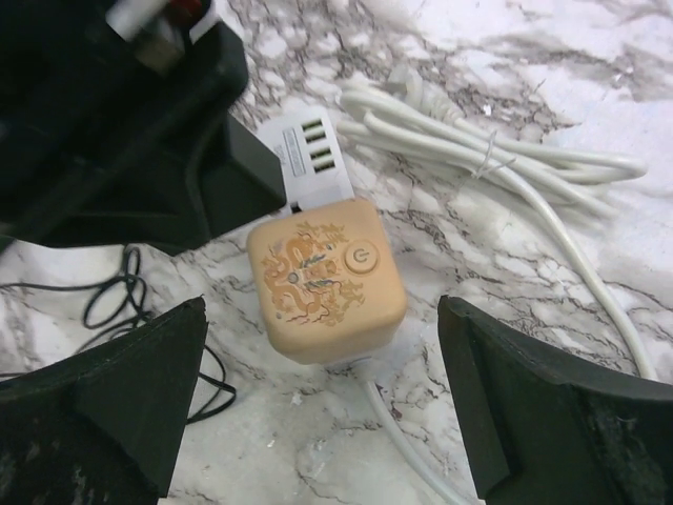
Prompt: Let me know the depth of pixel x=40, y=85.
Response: 0.097 metres.

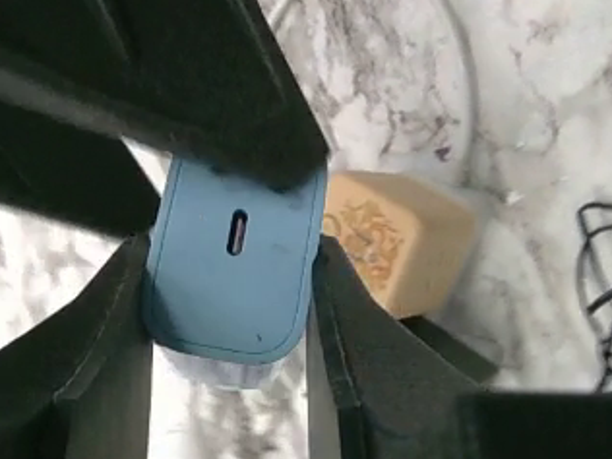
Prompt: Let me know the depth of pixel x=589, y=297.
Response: 0.389 metres.

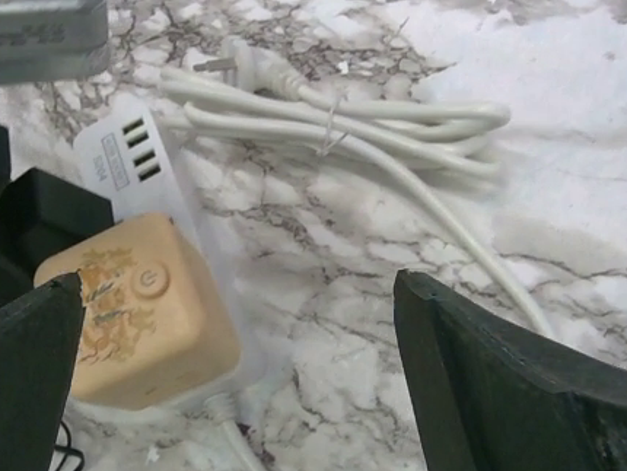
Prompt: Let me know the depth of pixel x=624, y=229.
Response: 0.260 metres.

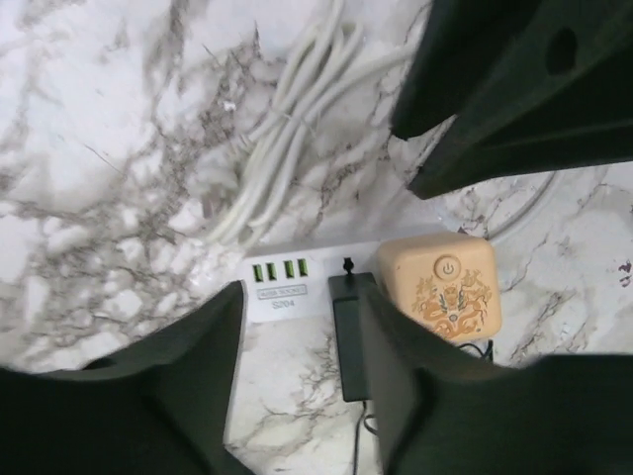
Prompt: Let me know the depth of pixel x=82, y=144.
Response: 0.282 metres.

